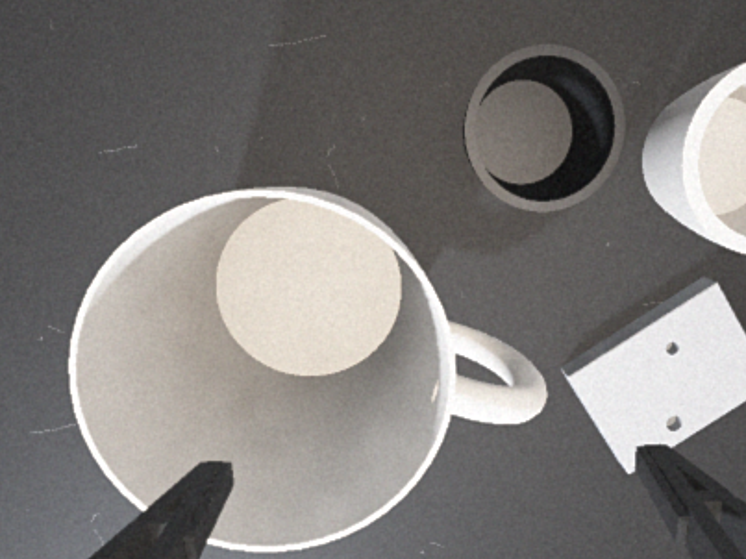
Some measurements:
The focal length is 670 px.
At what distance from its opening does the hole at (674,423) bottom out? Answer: 0.2 inches
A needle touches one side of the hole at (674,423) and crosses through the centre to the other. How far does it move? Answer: 0.3 inches
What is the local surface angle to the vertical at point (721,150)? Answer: 90 degrees
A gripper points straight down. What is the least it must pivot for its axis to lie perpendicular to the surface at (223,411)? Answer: 86 degrees
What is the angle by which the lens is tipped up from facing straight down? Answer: 11 degrees
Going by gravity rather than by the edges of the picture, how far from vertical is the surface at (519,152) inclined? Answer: 90 degrees
